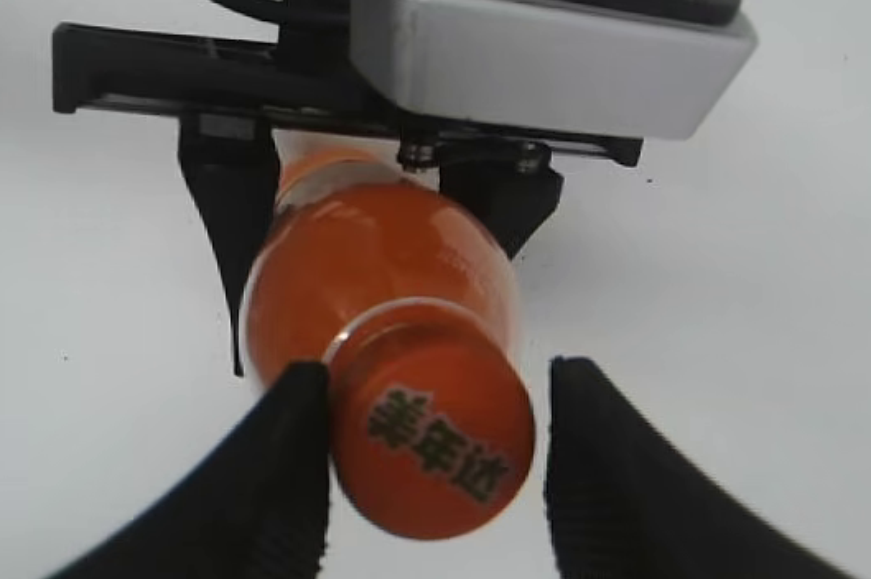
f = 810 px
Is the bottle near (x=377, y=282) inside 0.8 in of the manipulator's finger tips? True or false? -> false
